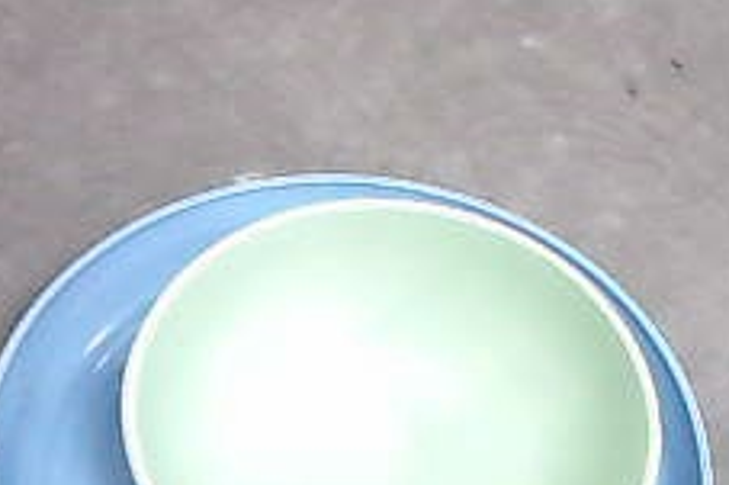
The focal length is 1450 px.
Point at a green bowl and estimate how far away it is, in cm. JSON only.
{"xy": [396, 441], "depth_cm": 43.3}
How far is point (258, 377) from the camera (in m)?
0.427
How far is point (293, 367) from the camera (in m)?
0.433
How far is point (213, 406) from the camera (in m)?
0.413
